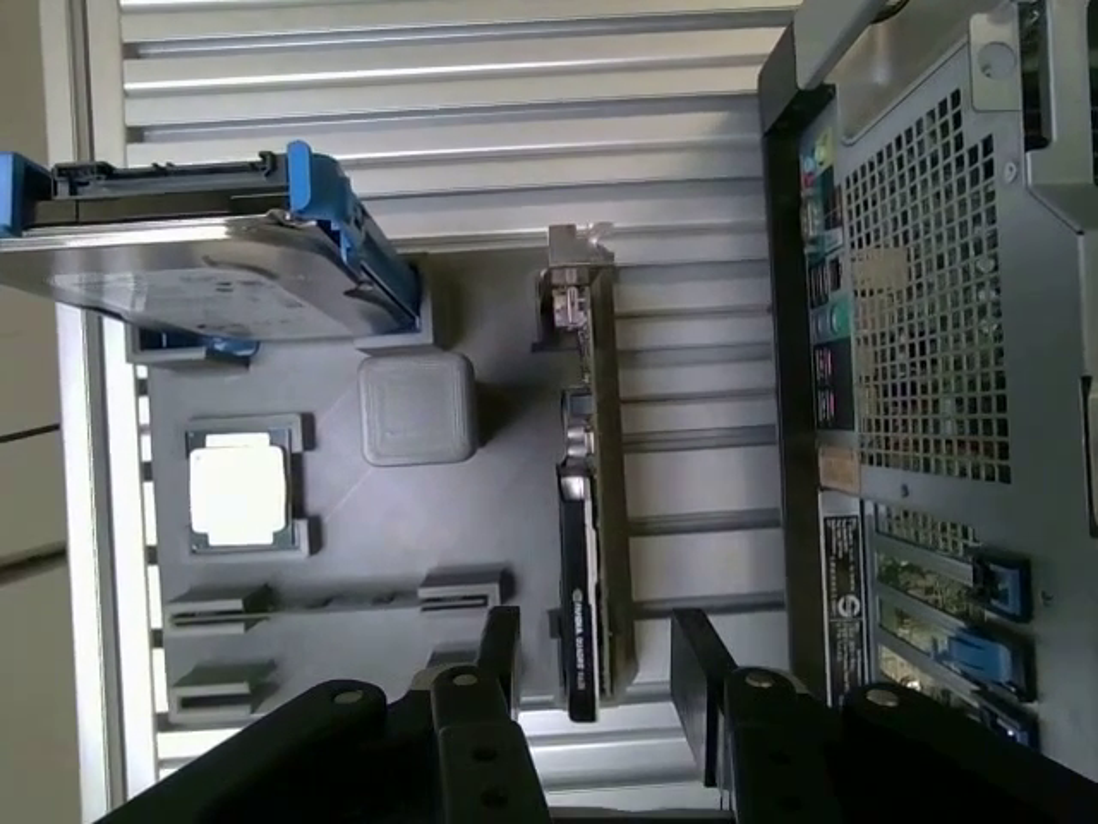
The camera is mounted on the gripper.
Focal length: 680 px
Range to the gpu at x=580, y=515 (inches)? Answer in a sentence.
The gpu at x=580, y=515 lies at roughly 9.4 in from the camera.
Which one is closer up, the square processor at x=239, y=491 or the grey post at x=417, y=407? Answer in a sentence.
Checking the square processor at x=239, y=491 against the grey post at x=417, y=407, the one with less depth is the grey post.
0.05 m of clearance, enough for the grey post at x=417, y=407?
yes
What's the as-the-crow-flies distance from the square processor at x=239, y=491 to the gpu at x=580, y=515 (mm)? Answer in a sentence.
Measured in 3D, the distance from the square processor at x=239, y=491 to the gpu at x=580, y=515 is 158 mm.
